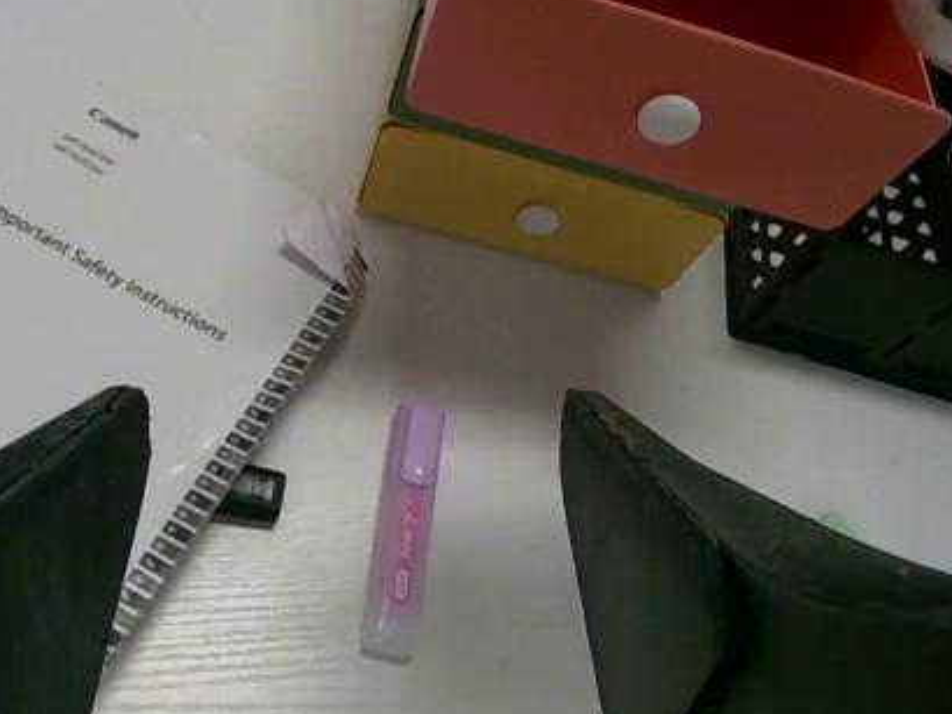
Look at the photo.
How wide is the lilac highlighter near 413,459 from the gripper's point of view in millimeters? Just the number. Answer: 25
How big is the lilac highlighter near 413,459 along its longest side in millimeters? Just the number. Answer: 114
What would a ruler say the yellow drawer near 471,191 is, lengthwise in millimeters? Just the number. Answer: 187
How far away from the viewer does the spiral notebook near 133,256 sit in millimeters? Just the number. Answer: 434
